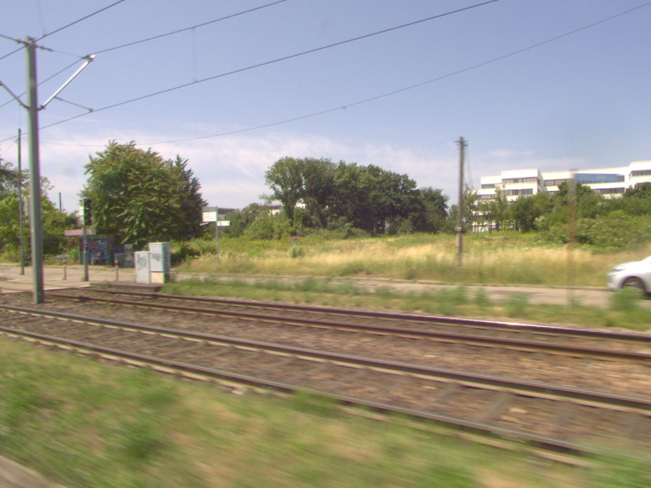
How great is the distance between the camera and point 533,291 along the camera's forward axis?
1485 centimetres

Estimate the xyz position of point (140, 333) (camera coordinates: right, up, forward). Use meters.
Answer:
(-3.52, -1.66, 9.65)

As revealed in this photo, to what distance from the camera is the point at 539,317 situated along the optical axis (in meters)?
9.52

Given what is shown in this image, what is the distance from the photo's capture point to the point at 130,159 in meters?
32.6

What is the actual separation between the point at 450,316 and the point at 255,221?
233 feet

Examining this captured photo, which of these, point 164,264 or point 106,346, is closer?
point 106,346

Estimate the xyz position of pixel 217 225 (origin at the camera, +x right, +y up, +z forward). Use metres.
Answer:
(-5.91, 0.98, 27.52)

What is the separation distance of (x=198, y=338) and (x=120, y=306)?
5.64m

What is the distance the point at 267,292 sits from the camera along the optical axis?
1440 centimetres

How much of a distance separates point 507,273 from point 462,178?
470cm

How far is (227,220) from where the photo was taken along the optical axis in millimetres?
27252

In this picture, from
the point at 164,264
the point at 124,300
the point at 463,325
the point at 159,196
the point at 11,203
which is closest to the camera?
the point at 463,325

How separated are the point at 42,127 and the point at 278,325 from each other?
1003cm

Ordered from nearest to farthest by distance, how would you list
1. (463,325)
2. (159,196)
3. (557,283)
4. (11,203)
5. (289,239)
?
(463,325) → (557,283) → (159,196) → (11,203) → (289,239)

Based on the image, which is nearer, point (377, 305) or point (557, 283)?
point (377, 305)

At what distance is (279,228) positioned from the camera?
7081 cm

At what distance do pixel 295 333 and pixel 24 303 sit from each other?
32.2ft

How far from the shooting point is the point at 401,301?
38.7ft

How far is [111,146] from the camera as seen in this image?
34.3m

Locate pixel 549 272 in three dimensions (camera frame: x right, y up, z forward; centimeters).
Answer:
(823, -103, 1710)

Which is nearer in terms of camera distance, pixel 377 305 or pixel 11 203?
pixel 377 305

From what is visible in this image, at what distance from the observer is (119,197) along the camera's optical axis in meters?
32.8

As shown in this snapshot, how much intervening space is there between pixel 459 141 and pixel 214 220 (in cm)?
1438
